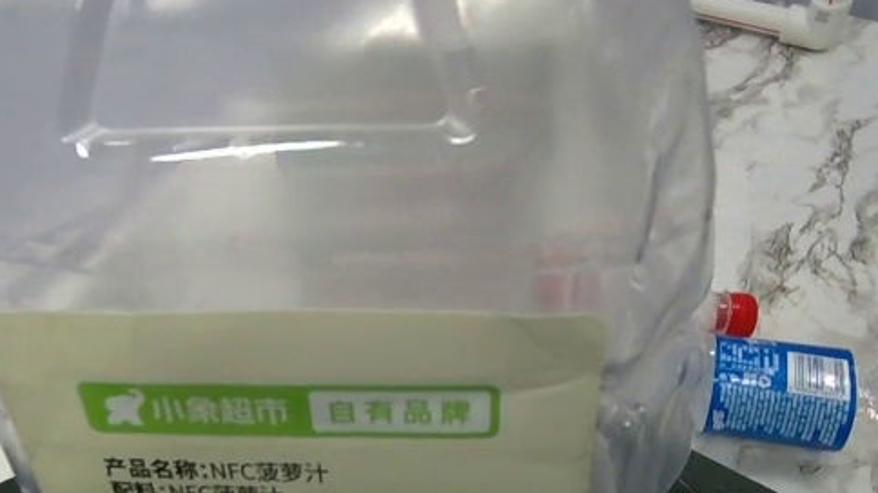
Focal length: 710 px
Does the blue label at (779, 394) appear on the right-hand side relative to the gripper? Answer: yep
Operator question: is the red cap at (742, 303) to the gripper's left in this view? Answer: nope
Would moving the gripper 0.27 m in its pointing direction leave it still before the blue label at (779, 394)? Answer: nope
